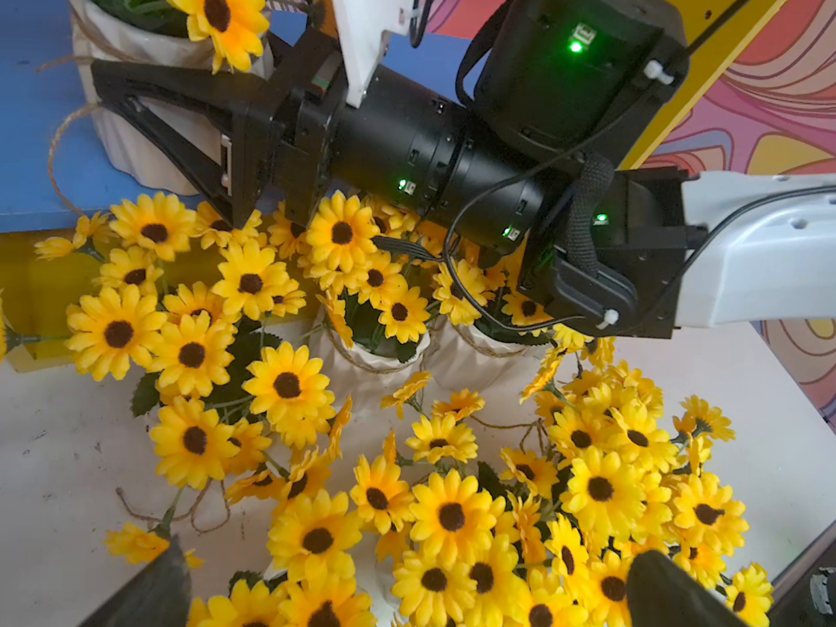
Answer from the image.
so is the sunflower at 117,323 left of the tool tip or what Yep.
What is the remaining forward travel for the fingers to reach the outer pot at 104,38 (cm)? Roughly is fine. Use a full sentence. Along the gripper's pointing direction, the outer pot at 104,38 lies ahead of the fingertips by 16 centimetres.
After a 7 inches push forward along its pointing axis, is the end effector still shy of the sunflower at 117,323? Nope.
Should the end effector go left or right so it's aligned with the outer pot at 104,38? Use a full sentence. Relative to the gripper, the outer pot at 104,38 is on the left.
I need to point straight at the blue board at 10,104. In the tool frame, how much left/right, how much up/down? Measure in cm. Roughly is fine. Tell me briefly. It's 21 centimetres to the left and 8 centimetres up.
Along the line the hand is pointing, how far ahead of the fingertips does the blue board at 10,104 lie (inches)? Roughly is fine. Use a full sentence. Projected onto the approach axis, the distance from the fingertips to the blue board at 10,104 comes to 8 inches.
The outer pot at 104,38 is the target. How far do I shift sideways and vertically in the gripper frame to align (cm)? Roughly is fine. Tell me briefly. Move 13 centimetres to the left and 10 centimetres up.
